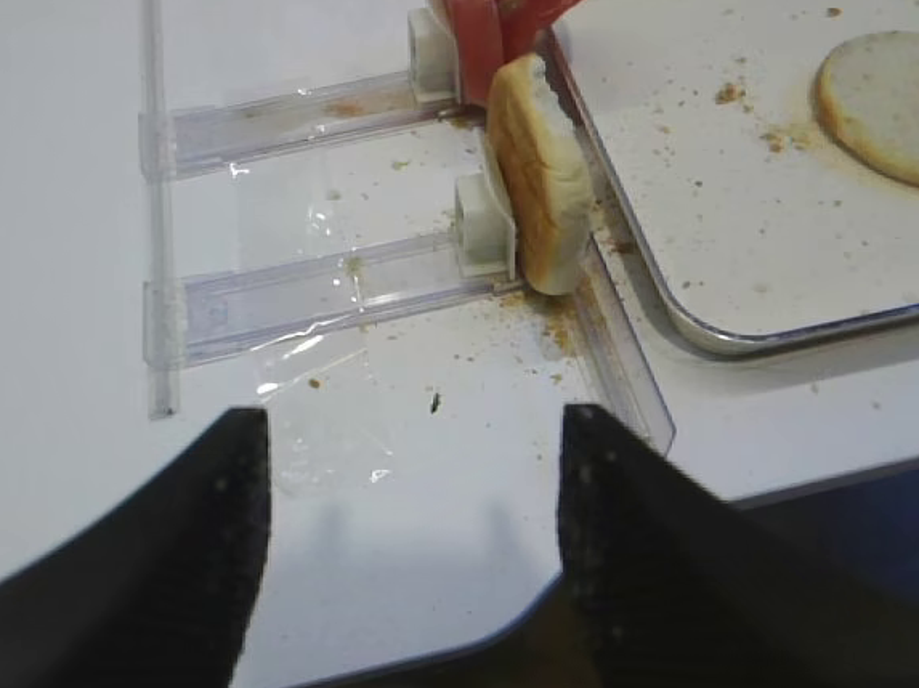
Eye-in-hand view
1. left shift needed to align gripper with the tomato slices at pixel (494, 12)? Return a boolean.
False
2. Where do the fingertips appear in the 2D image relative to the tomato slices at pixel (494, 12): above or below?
Below
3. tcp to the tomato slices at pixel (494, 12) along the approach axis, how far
236 mm
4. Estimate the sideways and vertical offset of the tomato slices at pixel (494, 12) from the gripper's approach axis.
Right: 36 mm and up: 54 mm
